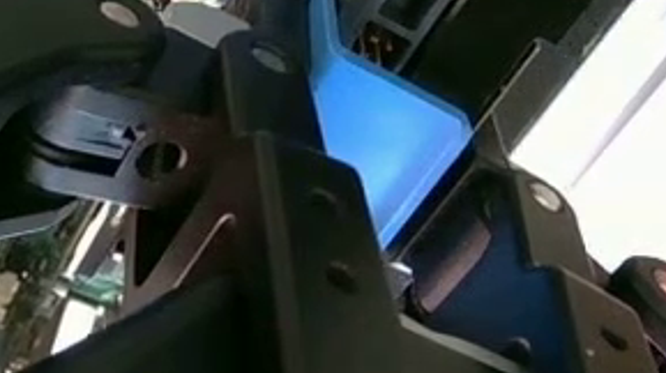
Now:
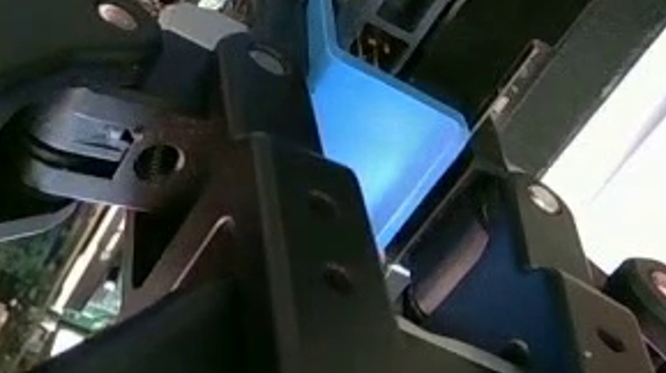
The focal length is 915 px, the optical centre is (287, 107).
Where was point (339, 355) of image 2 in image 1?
on the gripper
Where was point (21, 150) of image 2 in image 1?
on the gripper
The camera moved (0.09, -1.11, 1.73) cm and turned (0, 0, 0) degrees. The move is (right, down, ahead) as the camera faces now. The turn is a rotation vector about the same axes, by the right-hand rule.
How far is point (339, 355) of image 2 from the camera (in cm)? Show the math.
Same point in image 1: it moves with the camera, so can't triangulate
Estimated depth ~ 7.3 cm
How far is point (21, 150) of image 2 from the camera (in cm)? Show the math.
Same point in image 1: it moves with the camera, so can't triangulate
Estimated depth ~ 10.3 cm
